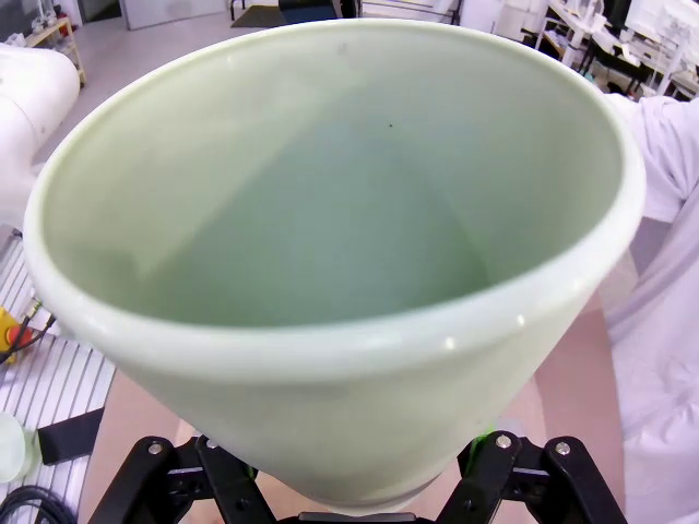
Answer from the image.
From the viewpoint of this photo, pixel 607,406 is 38 cm away.
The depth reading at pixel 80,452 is 43 cm.
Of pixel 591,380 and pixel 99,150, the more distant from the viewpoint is pixel 591,380.
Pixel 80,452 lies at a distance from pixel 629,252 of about 217 cm.
